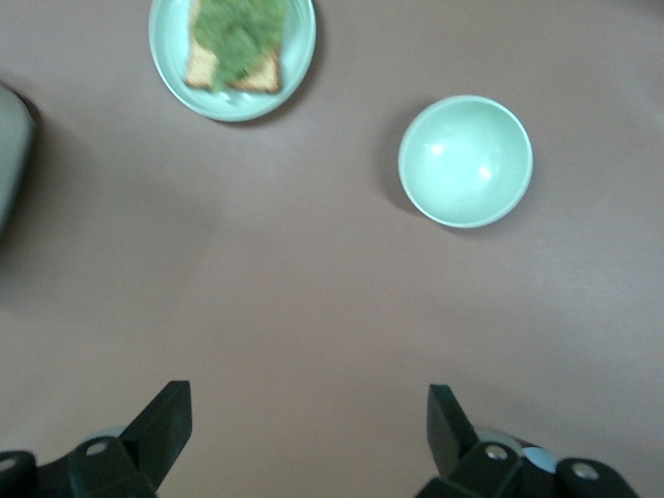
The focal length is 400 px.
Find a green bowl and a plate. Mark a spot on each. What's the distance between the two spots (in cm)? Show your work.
Green bowl: at (467, 150), depth ≈ 46.2 cm
Plate: at (164, 30), depth ≈ 48.2 cm
Gap in the image plane ≈ 38.9 cm
Depth gap = 48.2 - 46.2 = 2.0 cm
Total distance = sqrt(gap in the image plane^2 + depth gap^2) = sqrt(38.9^2 + 2.0^2) = 39.0 cm
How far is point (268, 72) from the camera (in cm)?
46.4
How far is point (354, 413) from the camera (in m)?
0.521
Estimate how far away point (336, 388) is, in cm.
52.0
